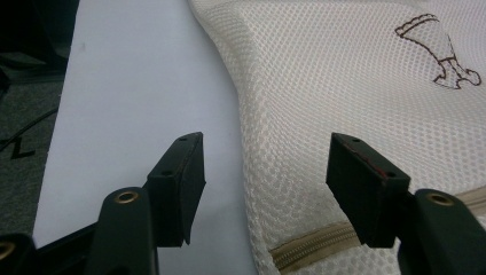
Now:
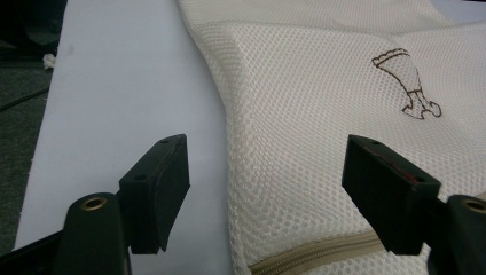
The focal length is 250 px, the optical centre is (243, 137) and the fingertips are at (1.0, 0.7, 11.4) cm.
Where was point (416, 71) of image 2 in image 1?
[448, 37]
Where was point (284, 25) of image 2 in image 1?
[295, 1]
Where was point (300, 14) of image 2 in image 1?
out of view
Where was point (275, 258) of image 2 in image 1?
[298, 241]
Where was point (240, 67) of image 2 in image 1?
[250, 45]
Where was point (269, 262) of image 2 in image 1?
[292, 246]
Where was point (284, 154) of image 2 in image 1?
[303, 132]
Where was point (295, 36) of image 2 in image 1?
[307, 10]
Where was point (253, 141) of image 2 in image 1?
[268, 119]
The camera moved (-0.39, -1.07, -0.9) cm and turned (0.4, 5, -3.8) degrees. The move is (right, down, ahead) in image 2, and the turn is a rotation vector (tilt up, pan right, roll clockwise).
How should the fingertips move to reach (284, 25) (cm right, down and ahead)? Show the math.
Match in image 1: (295, 1)
Lens distortion: small
With the camera's turn undone = (295, 1) rotated by (-0.4, -5, 3.8) degrees = (281, 8)
Shift in y = 8 − 25 = -17 px
Pixels from centre = 8 − 137 = -129 px
Depth = (focal length × move down − pixels from centre × move ahead) ÷ shift = (250 × (-1.07) − (-129) × (-0.9)) ÷ (-17) = (-267.5 − 116.1) ÷ (-17) = -383.6 ÷ (-17) = 22.6 cm
Right of the camera = (x − centre x) × depth ÷ focal length = (284 − 243) × 22.6 ÷ 250 = 3.7 cm
Down from the camera = (y − centre y) × depth ÷ focal length = (25 − 137) × 22.6 ÷ 250 = -10.1 cm
From the fingertips = (right, down, depth) − fingertips = (3.7, -10.1, 22.6) − (1.0, 0.7, 11.4) = (2.7, -10.8, 11.2) cm
Between the fingers? no
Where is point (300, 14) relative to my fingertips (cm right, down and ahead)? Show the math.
Match in image 1: out of view, so can't triangulate
Depth by eye ≈ 28.5 cm
Right of the camera ≈ 6.7 cm
Down from the camera ≈ -14.2 cm
From the fingertips = (right, down, depth) − fingertips = (6.7, -14.2, 28.5) − (1.0, 0.7, 11.4) = (5.7, -14.9, 17.1) cm
Between the fingers? no
